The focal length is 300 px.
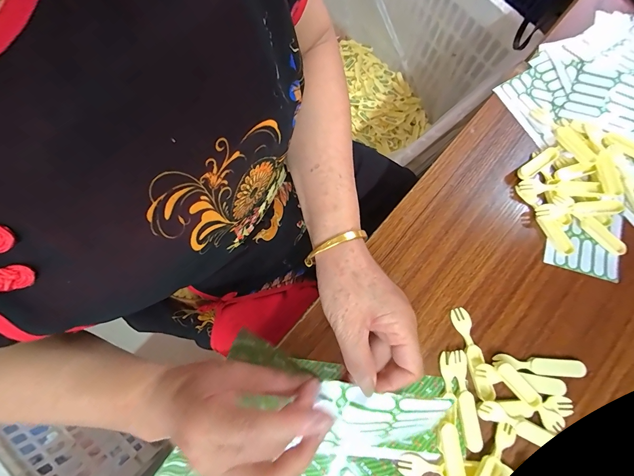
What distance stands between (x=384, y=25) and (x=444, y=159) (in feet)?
2.78

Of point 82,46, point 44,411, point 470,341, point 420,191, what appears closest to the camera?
point 82,46

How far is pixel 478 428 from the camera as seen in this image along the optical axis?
337 millimetres

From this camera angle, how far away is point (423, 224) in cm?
39.1

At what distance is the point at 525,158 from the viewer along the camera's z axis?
412 mm

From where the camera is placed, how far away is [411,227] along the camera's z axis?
0.39 m

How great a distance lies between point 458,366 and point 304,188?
0.27 meters

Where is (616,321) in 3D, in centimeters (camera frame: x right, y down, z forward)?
(37.1, 10.3, 37.1)

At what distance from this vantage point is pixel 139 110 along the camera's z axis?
0.540ft

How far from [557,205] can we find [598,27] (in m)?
0.31

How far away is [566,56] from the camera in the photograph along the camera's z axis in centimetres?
43.7

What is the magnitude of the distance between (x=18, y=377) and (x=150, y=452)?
0.84m

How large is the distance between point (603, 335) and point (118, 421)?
532 mm

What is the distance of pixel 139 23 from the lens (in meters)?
0.14

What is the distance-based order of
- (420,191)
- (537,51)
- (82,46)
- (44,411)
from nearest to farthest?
(82,46) → (44,411) → (420,191) → (537,51)

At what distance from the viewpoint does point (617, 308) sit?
14.70 inches

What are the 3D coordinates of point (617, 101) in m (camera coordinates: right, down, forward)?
(0.411, -0.186, 0.410)

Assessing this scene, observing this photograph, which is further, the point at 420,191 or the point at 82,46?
the point at 420,191

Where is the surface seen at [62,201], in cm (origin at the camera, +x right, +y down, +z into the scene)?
(-13.3, -1.9, 15.7)

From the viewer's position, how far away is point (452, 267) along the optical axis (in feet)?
1.25

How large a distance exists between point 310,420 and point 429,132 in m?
0.63

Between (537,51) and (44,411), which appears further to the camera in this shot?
(537,51)

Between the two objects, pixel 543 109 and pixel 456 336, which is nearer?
pixel 456 336
